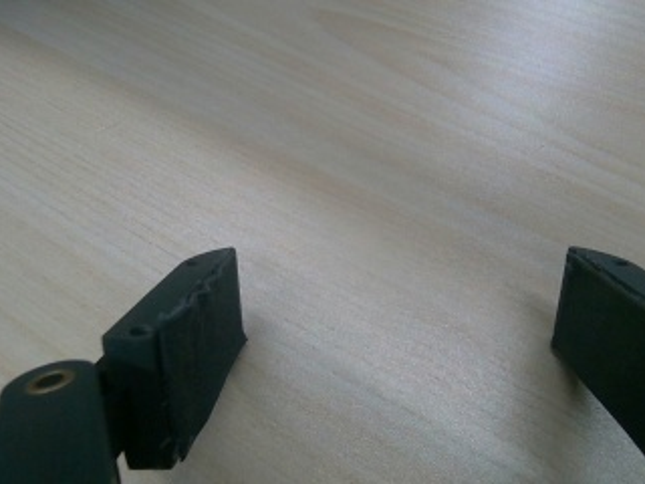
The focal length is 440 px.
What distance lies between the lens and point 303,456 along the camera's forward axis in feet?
0.311

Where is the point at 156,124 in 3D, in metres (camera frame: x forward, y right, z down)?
(0.145, -0.053, -0.038)

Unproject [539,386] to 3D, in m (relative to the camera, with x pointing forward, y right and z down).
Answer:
(0.097, 0.050, 0.033)

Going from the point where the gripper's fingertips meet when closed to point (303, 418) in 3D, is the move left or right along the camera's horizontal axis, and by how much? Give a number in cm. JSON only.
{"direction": "left", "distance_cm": 2.2}

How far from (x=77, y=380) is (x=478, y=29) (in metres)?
0.165

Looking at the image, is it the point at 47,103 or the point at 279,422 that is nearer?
the point at 279,422

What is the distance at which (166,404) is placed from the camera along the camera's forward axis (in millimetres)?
63

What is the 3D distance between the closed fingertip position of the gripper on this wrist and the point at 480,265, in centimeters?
2.4

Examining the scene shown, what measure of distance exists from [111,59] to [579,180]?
162 mm

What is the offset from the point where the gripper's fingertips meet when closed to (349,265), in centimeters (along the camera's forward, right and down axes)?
(0.4, -1.1, 0.0)

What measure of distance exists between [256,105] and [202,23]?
0.050 metres

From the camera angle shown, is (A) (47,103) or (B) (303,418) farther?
(A) (47,103)

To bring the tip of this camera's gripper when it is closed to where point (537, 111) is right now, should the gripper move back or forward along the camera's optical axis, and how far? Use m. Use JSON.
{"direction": "forward", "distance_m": 0.025}

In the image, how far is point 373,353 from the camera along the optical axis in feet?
0.341

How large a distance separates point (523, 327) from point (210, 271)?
0.075m

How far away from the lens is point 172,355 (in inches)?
2.54

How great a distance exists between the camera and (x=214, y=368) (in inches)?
3.12

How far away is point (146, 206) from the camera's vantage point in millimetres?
129

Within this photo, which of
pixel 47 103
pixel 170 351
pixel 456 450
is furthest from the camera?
pixel 47 103

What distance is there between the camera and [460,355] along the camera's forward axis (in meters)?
0.102

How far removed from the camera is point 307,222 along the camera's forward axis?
0.123m

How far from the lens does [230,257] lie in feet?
0.285

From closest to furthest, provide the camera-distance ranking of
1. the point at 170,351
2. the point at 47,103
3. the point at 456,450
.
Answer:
the point at 170,351 < the point at 456,450 < the point at 47,103

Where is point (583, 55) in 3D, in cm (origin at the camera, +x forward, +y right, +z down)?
(14.8, 9.3, -6.6)

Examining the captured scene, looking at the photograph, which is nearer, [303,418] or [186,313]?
[186,313]
